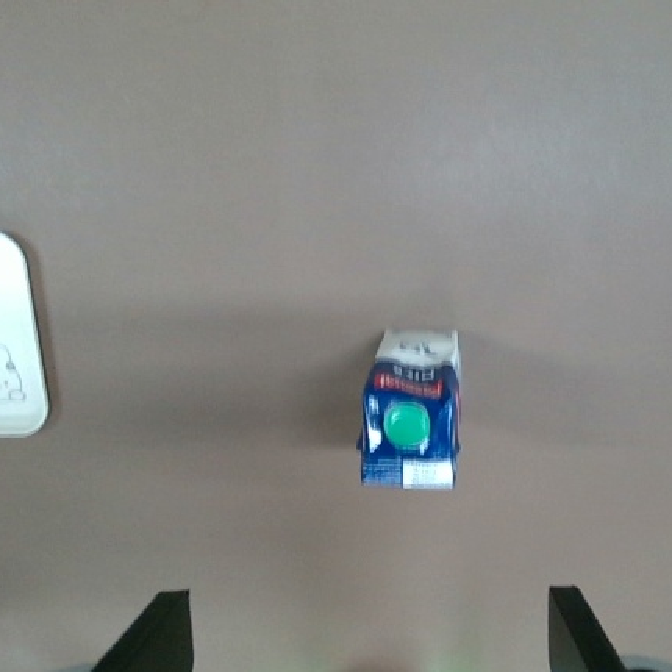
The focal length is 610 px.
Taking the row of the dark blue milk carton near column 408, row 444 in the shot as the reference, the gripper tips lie below it.
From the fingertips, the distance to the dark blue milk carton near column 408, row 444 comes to 26.2 cm.
